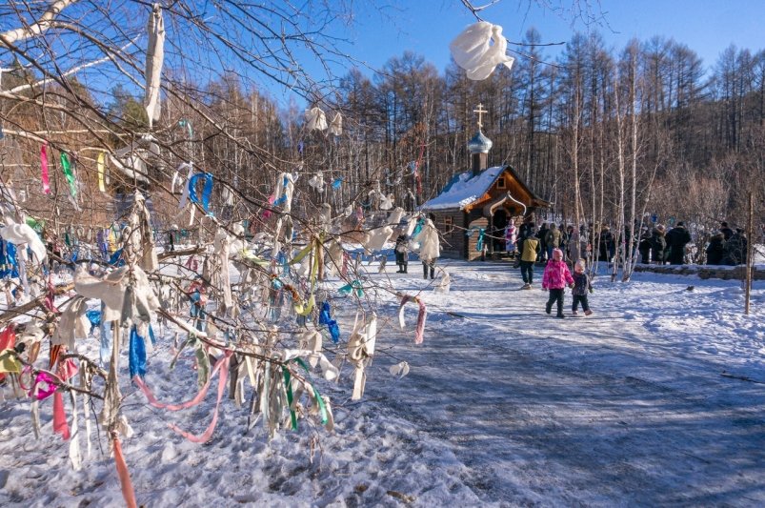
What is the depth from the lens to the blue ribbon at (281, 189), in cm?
275.4
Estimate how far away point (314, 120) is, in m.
3.03
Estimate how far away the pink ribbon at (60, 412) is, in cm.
257.4
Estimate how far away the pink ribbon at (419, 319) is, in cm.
285.2
